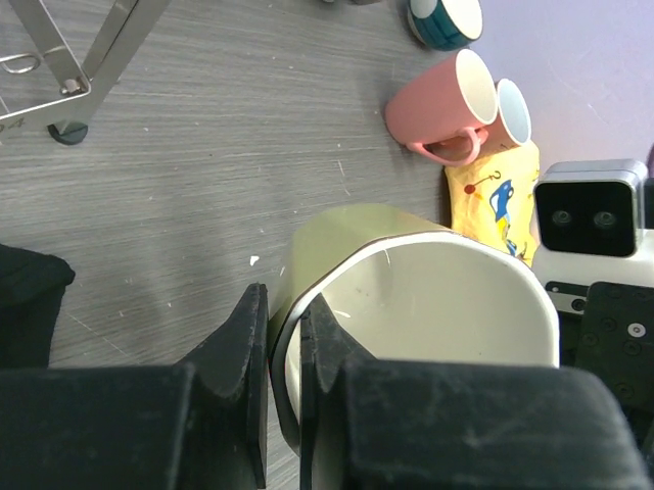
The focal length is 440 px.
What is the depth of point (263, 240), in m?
0.377
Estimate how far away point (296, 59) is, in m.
0.445
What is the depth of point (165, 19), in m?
0.354
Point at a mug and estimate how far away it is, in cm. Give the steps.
Pixel: (441, 107)
Edges: (422, 75), (477, 157)
Apparent size = sqrt((477 - 422)**2 + (157 - 75)**2) = 99 px
Physical size ~ 10.7 cm
Depth = focal length * physical size / apparent size = 440 * 10.7 / 99 = 47.6 cm
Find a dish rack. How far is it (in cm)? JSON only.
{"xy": [87, 79], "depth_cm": 22.6}
